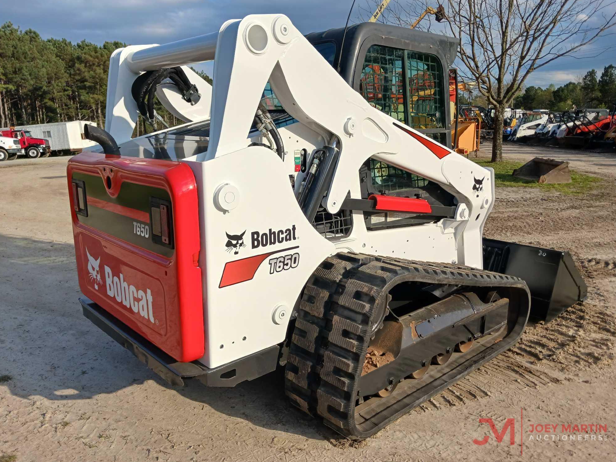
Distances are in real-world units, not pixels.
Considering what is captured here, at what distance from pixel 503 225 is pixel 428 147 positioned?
554cm

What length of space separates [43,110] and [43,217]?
57790mm

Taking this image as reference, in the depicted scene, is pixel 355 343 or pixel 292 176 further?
pixel 292 176

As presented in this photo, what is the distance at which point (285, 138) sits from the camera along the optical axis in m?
2.93

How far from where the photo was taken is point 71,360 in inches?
152

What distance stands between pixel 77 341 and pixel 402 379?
109 inches

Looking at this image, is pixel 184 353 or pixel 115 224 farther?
pixel 115 224

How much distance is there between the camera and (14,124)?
5904cm

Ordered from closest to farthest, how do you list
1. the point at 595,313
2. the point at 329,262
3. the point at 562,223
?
the point at 329,262 → the point at 595,313 → the point at 562,223

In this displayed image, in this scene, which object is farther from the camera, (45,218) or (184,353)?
(45,218)

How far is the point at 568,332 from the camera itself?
4.29 metres

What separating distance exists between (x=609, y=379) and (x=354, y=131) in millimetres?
2569

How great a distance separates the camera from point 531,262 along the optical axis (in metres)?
4.58

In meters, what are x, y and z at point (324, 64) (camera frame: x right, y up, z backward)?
(0.09, 0.94, -2.76)

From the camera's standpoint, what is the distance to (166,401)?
330 centimetres

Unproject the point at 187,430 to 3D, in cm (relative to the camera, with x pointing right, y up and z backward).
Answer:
(-73, -121, -296)

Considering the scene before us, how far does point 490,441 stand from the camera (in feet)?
9.33

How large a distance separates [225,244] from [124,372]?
194cm

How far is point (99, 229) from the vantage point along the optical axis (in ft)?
10.2

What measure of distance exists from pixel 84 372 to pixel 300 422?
178 cm

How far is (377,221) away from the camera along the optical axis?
349cm

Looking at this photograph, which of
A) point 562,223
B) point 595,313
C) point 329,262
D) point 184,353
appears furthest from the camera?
point 562,223

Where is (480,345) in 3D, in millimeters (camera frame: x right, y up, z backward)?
(1377, -915, -3885)
